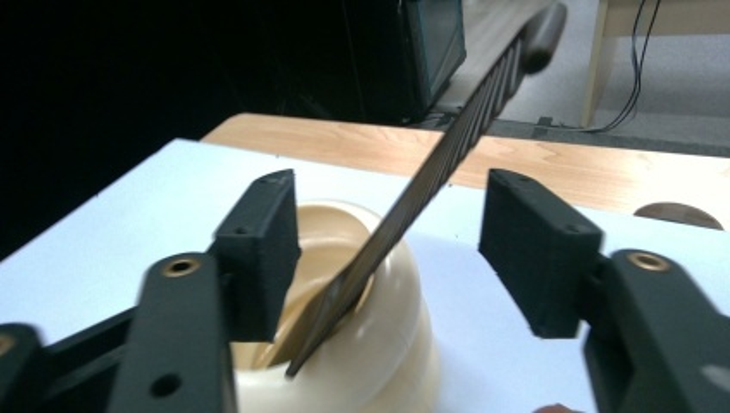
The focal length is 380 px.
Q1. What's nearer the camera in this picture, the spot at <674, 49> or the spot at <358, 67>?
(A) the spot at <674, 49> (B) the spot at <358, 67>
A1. B

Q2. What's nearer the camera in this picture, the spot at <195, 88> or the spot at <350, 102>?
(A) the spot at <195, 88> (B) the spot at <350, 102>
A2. A

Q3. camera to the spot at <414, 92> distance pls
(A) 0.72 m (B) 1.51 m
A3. B

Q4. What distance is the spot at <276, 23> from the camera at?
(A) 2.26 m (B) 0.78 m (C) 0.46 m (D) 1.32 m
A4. D

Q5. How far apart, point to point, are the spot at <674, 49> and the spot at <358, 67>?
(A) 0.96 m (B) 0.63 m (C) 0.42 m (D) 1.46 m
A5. D

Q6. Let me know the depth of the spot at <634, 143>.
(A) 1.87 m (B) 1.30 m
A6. B

